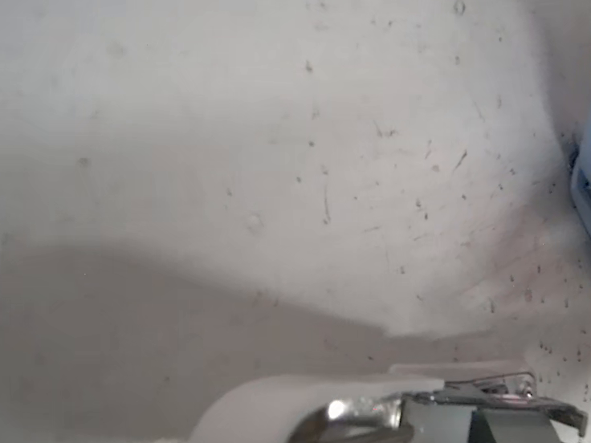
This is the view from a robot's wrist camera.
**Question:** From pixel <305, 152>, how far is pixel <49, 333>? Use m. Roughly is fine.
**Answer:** approx. 0.05 m

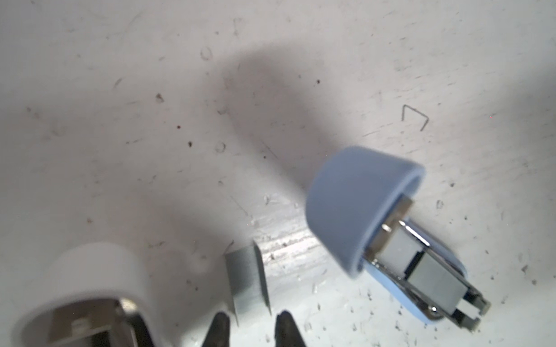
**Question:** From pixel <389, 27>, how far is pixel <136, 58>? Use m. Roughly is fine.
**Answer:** approx. 0.09 m

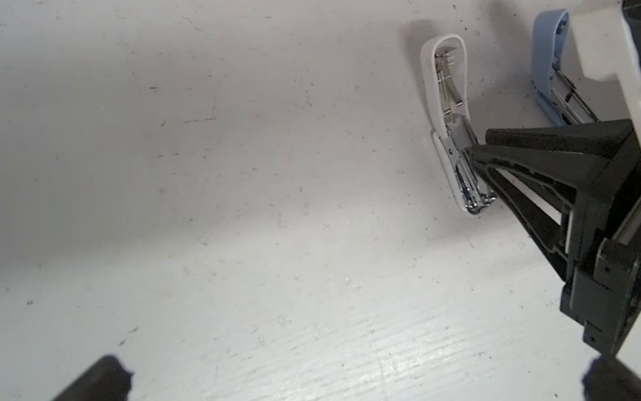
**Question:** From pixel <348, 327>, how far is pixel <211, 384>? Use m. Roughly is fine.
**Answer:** approx. 0.08 m

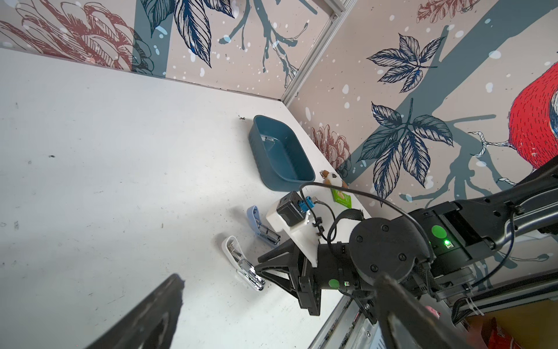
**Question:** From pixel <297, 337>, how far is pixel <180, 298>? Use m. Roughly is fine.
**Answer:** approx. 0.34 m

